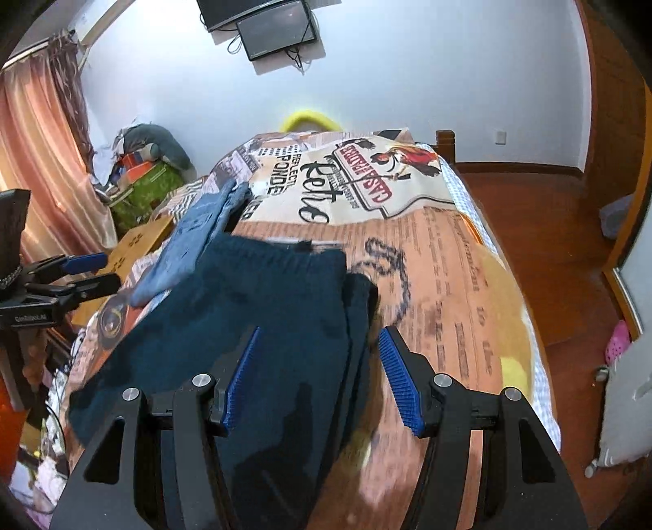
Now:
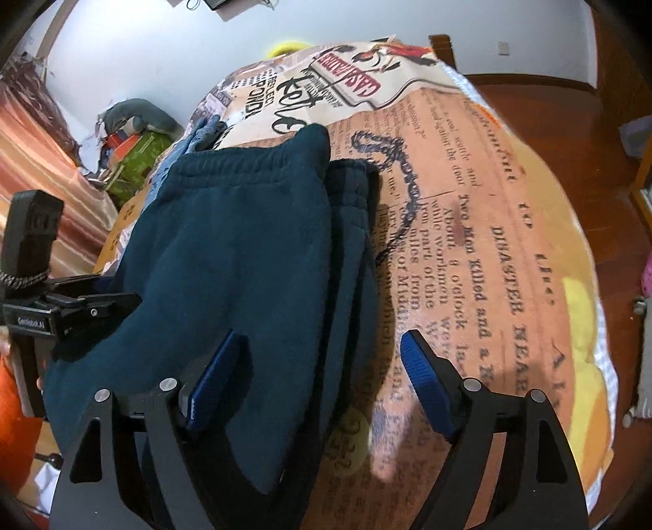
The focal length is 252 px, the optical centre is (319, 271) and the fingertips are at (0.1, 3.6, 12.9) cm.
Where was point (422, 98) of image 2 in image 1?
[424, 217]
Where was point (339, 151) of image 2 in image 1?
[355, 252]
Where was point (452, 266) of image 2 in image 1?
[425, 347]
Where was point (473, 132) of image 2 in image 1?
[456, 251]
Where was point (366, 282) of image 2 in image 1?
[365, 361]
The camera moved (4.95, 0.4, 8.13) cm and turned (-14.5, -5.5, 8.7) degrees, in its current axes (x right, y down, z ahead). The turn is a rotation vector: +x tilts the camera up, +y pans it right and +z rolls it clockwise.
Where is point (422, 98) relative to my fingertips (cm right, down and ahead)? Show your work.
In image 1: (424, 217)
Lens distortion: too large to triangulate
Depth ≈ 20.7 cm
Right of the camera ≈ 11.1 cm
Down from the camera ≈ -18.7 cm
Offset = (right, down, depth) - fingertips = (11.1, -18.7, 20.7) - (0.1, 3.6, 12.9) = (11.0, -22.3, 7.8) cm
Between the fingers? no
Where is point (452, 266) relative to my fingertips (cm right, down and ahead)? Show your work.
In image 1: (425, 347)
Lens distortion: too large to triangulate
Depth ≈ 13.8 cm
Right of the camera ≈ 8.1 cm
Down from the camera ≈ -0.3 cm
Offset = (right, down, depth) - fingertips = (8.1, -0.3, 13.8) - (0.1, 3.6, 12.9) = (8.0, -3.9, 0.9) cm
Between the fingers? no
